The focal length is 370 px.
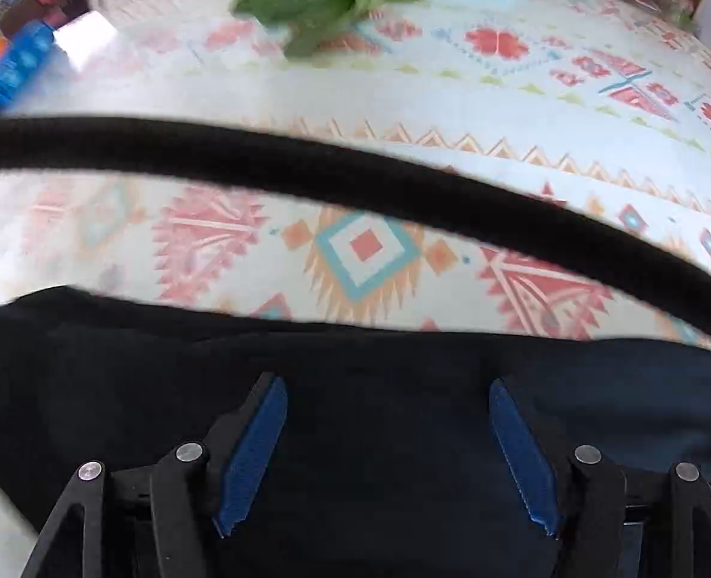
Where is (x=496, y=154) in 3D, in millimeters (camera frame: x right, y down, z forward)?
(82, -79, 194)

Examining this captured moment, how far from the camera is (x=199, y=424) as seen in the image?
142mm

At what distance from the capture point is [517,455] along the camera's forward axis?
91 mm

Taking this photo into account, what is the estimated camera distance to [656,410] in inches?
4.92

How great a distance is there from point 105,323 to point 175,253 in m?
0.057

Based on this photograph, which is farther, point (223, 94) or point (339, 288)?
point (223, 94)

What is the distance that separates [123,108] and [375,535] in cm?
36.8

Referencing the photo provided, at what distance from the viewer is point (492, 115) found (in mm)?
206

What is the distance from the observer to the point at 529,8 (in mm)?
265

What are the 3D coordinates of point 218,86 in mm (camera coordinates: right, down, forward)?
(-112, -158, 246)

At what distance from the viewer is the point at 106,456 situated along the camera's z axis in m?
0.138

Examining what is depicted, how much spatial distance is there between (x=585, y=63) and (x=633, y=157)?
0.364 ft

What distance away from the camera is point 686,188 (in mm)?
174

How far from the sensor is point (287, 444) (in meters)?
0.136

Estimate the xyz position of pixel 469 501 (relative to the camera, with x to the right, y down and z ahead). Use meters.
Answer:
(0.043, 0.084, 0.123)

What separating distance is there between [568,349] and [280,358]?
0.125 m

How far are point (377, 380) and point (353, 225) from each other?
81 mm

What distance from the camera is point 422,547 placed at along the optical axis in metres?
0.116

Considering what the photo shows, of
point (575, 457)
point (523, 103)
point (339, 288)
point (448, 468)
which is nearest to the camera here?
point (575, 457)

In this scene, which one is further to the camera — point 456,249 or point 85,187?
point 85,187

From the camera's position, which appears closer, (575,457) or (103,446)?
(575,457)

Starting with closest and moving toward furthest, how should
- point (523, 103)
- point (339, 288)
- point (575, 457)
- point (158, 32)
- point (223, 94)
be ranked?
point (575, 457) → point (339, 288) → point (523, 103) → point (223, 94) → point (158, 32)

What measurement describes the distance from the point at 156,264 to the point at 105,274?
0.043 metres
